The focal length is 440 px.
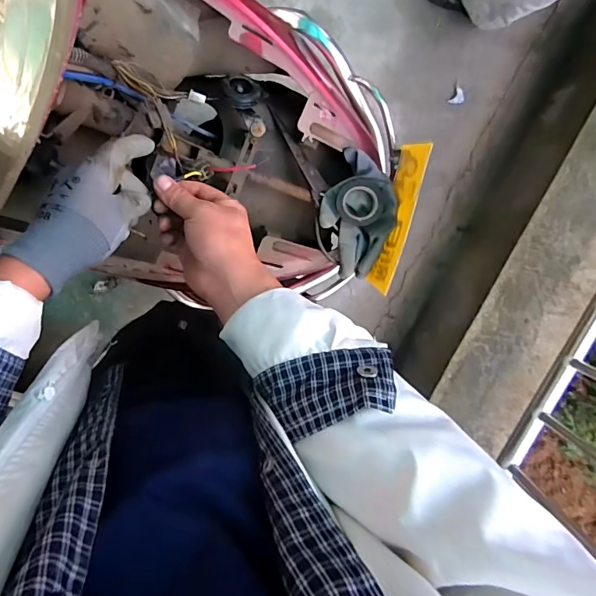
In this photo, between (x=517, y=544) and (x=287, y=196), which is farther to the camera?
(x=287, y=196)

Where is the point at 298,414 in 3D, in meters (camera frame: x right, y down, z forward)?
(-0.003, 0.075, 0.318)

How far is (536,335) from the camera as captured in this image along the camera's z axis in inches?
44.84

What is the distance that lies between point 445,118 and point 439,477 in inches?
42.62

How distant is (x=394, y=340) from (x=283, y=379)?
0.979m

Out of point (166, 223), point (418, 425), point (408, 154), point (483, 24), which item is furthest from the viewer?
point (483, 24)

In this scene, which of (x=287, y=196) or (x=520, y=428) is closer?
(x=287, y=196)

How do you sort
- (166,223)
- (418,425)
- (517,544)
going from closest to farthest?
(517,544) → (418,425) → (166,223)

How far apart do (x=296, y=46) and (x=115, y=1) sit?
0.896 ft

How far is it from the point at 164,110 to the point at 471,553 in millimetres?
435

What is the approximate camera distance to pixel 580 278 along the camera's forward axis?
3.697ft

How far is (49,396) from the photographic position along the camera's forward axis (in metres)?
0.316

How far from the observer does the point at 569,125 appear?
1063 mm

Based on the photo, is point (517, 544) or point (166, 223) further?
point (166, 223)

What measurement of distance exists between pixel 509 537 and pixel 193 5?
55.4cm

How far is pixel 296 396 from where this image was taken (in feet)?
1.060

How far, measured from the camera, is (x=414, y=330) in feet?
4.178

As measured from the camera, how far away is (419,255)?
122.6cm

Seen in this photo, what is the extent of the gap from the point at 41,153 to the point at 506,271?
40.05 inches

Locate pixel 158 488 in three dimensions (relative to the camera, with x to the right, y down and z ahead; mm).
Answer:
(-74, 96, 238)

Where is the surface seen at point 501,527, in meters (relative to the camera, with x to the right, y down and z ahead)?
(0.097, 0.110, 0.263)

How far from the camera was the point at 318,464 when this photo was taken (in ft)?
1.052

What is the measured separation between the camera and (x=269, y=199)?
0.643m
